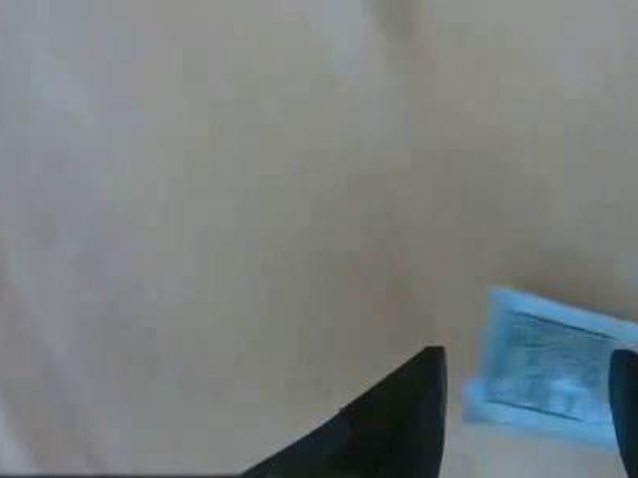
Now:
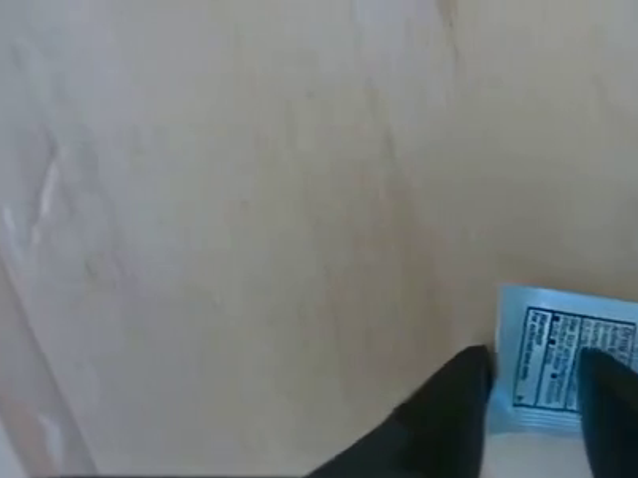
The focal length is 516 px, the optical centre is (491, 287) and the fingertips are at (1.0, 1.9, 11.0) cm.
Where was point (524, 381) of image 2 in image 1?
[504, 380]
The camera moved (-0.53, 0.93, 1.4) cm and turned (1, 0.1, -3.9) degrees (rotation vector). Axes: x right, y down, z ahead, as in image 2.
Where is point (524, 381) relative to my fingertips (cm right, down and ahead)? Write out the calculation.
Match in image 1: (504, 380)
Lens distortion: small
Without the rotation = (504, 380) rotated by (-1, -0.1, 3.9) degrees = (496, 390)
Shift in x = 496 - 524 = -28 px
Pixels from centre = 496 - 491 = 5 px
Depth = (focal length * move right - pixels from centre * move ahead) / shift = (516 * (-0.53) - 5 * 1.4) / (-28) = (-273.48 - 7) / (-28) = -280.48 / (-28) = 10.0 cm
Right of the camera = (x - centre x) * depth / focal length = (524 - 491) * 10.0 / 516 = 0.6 cm
Down from the camera = (y - centre y) * depth / focal length = (381 - 287) * 10.0 / 516 = 1.8 cm
Offset = (right, down, depth) - fingertips = (0.6, 1.8, 10.0) - (1.0, 1.9, 11.0) = (-0.4, -0.1, -1.0) cm
Is that point where the fingertips would close? yes
